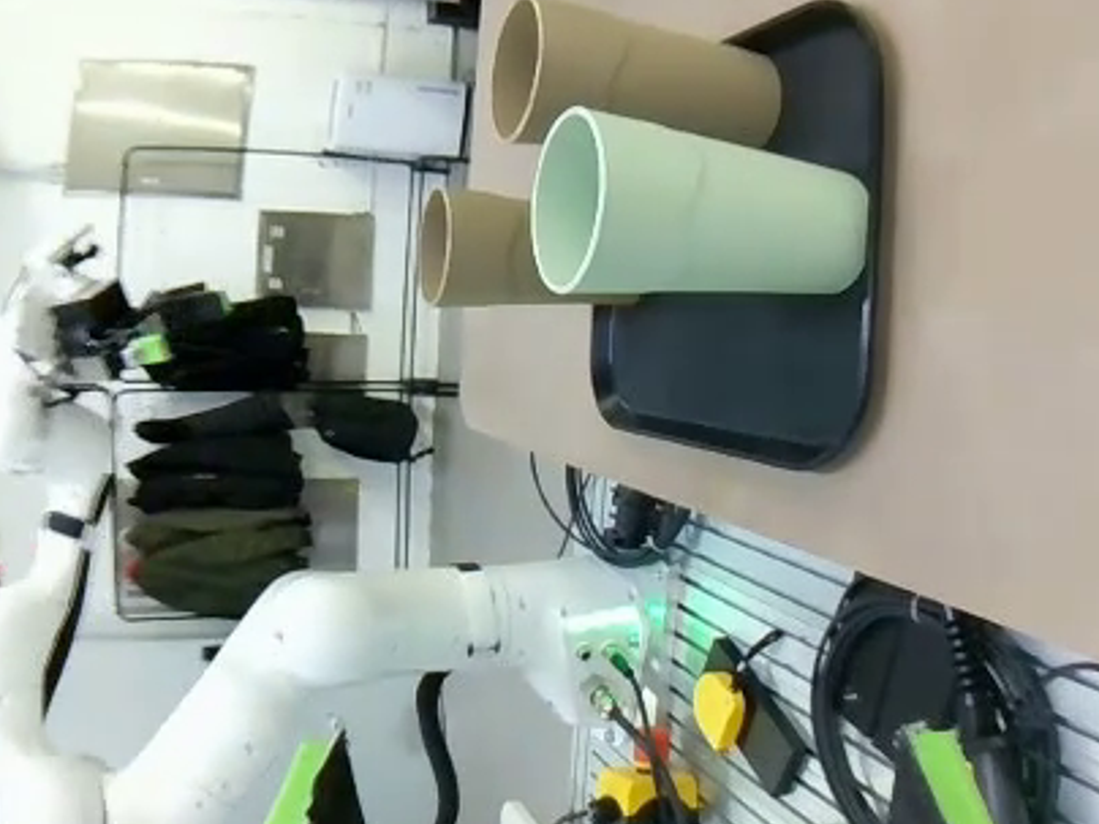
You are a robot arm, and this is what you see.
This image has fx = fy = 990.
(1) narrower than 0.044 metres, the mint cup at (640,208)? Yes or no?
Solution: No
